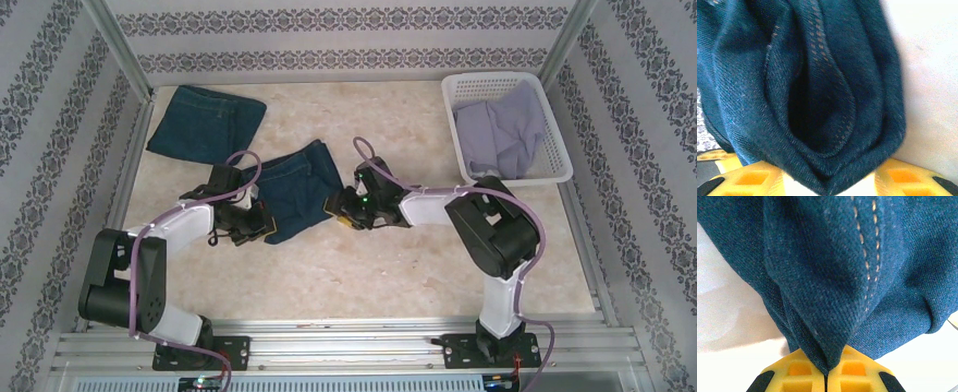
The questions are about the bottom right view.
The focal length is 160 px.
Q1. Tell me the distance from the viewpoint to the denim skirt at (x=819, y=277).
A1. Approximately 2.4 in.

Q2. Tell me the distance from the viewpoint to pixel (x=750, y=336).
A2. Approximately 3.8 in.

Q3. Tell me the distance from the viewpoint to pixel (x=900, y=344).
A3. Approximately 4.5 in.

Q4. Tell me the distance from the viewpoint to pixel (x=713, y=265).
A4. Approximately 3.0 in.

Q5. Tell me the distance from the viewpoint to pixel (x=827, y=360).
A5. Approximately 2.5 in.

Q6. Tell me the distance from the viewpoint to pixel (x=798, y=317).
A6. Approximately 2.5 in.

